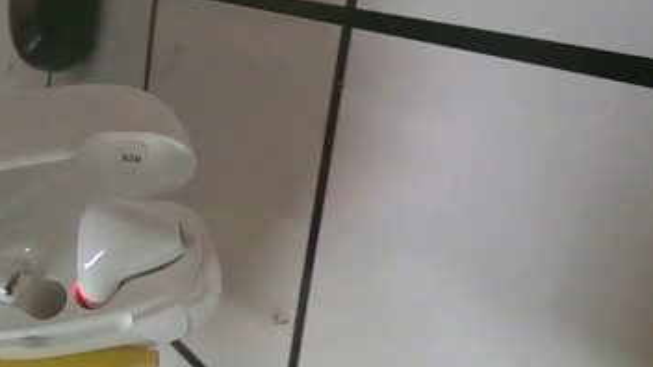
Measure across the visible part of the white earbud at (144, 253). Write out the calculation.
True span: about 1.6 cm
Opposite edges: (78, 253), (184, 253)
Apparent span = 184 - 78 = 106 px
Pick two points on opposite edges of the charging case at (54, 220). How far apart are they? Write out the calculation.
True span: about 4.3 cm
Opposite edges: (25, 92), (83, 349)
Apparent span = sqrt((83 - 25)^2 + (349 - 92)^2) = 263 px
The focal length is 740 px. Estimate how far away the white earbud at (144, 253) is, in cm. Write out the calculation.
Distance from the camera = focal length * true span / apparent span = 740 * 1.6 / 106 = 11.2 cm
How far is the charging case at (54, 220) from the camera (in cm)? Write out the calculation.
Distance from the camera = focal length * true span / apparent span = 740 * 4.3 / 263 = 12.1 cm
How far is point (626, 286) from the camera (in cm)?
10.4
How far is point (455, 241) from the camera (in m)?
0.129
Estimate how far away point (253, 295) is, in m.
0.180
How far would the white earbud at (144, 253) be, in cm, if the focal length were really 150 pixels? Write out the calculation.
Distance from the camera = focal length * true span / apparent span = 150 * 1.6 / 106 = 2.3 cm
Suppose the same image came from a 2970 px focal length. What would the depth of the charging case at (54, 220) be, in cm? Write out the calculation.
Distance from the camera = focal length * true span / apparent span = 2970 * 4.3 / 263 = 48.6 cm
